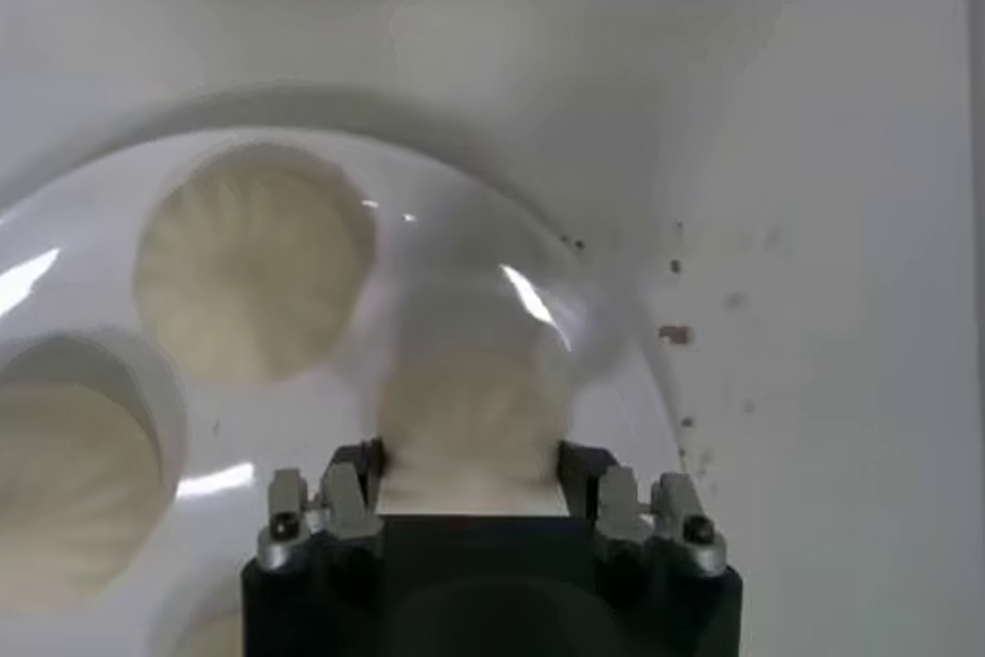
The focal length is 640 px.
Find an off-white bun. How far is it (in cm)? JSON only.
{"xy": [33, 501], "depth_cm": 21.2}
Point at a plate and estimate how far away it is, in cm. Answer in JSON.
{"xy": [478, 275], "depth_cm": 25.3}
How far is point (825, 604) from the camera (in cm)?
28.6
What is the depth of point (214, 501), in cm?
25.2
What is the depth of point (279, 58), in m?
0.263
